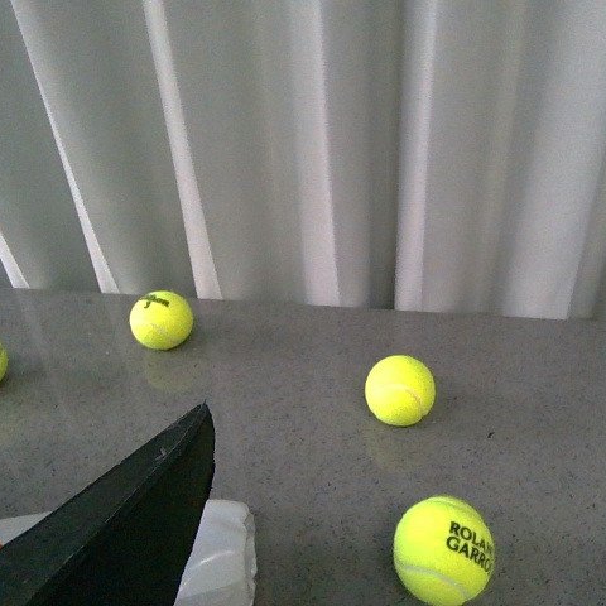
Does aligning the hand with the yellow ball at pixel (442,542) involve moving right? yes
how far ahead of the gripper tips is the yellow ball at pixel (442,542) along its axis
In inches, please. around 5.0 inches
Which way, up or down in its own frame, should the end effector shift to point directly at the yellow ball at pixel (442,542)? down
